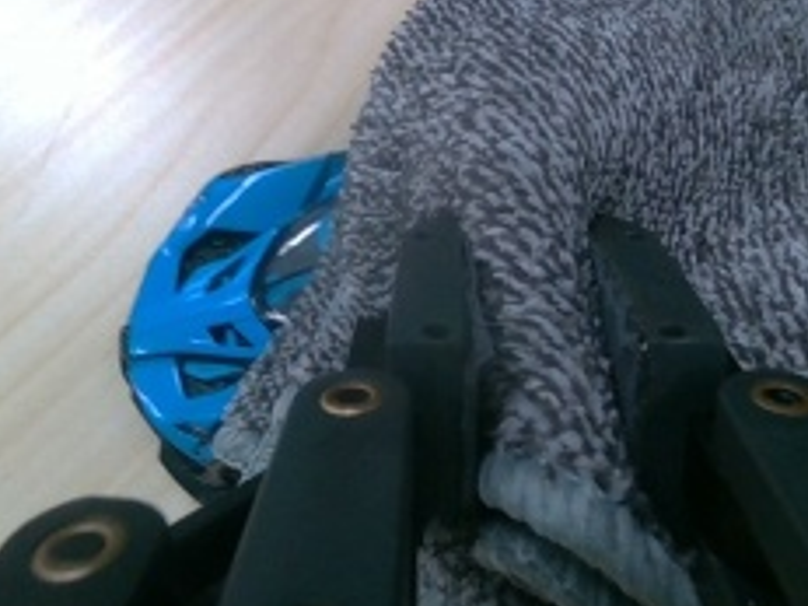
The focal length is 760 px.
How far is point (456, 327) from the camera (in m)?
0.074
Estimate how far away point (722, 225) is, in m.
0.107
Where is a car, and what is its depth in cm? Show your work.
Location: (225, 274)
Opposite edges: (156, 433), (281, 163)
Apparent size = sqrt((281 - 156)^2 + (433 - 163)^2) = 298 px
Actual size: about 6.2 cm
Distance from the camera = focal length * actual size / apparent size = 760 * 6.2 / 298 = 15.8 cm
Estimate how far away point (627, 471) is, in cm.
7.6
